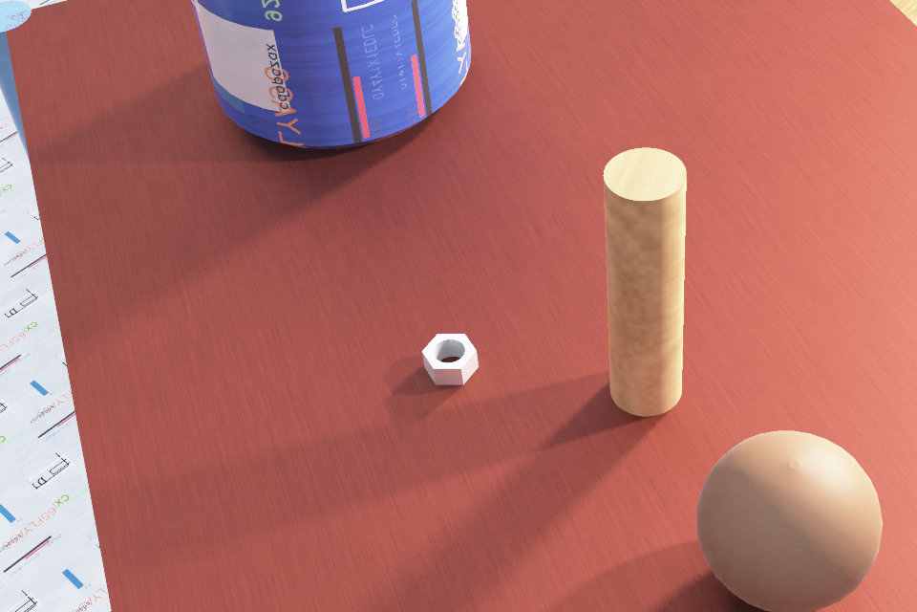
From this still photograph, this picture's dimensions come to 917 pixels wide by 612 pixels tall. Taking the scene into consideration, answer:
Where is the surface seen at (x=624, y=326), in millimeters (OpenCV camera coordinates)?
(41, 5, 351)

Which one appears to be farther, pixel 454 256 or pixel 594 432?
pixel 454 256

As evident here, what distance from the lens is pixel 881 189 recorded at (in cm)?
42.4

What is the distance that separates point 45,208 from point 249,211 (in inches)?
2.66

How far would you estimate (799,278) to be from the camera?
1.317 ft

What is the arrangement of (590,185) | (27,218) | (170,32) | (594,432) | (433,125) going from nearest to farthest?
(594,432) → (590,185) → (433,125) → (170,32) → (27,218)

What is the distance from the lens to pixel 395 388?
38.7cm

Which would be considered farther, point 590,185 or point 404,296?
point 590,185

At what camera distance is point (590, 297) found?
40.4 cm

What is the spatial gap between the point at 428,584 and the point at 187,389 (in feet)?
0.315

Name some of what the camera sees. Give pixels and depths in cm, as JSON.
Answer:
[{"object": "ball", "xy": [789, 522], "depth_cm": 30.0}, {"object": "nut", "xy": [450, 349], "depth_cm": 39.1}]

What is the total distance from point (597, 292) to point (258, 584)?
0.419ft

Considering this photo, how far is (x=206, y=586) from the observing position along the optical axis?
0.347 metres

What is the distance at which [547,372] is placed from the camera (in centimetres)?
38.6

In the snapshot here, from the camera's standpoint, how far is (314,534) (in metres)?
0.355

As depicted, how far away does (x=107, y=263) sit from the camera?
0.434 meters

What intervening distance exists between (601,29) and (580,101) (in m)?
0.042

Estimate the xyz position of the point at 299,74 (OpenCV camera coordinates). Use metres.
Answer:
(-0.048, -0.071, 0.436)
